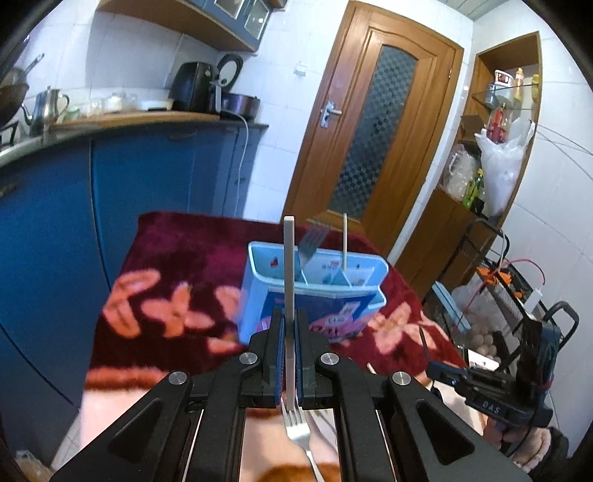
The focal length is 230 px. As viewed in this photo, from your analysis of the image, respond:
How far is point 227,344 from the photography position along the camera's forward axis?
0.834ft

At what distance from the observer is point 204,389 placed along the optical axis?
0.212ft

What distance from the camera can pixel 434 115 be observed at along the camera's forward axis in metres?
1.08

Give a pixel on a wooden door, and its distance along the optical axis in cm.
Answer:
[370,148], 131.1 cm

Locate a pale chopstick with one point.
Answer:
(289,260)

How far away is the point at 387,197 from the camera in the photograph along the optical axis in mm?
1446

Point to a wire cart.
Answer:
(511,281)

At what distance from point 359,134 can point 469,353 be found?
4.397 feet

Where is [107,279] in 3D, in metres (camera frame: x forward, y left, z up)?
(0.529, 0.561, -0.078)

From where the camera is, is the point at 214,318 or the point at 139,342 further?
the point at 214,318

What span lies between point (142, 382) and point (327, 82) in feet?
5.25

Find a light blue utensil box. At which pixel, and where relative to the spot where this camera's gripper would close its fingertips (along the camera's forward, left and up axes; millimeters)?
[259,281], offset (79, 29, 9)

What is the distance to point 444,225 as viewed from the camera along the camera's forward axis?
1.01 metres

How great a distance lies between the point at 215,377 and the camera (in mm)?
68

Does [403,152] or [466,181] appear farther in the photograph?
[403,152]

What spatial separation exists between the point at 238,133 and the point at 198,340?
1.11 m

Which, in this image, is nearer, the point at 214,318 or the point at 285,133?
the point at 214,318

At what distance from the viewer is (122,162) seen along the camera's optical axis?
17.42 inches

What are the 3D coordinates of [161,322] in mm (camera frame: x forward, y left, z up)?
(259, 173, -90)

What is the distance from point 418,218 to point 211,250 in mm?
1401

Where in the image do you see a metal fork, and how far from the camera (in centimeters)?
(312, 241), 26.4 centimeters

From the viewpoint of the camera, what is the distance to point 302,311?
0.374ft
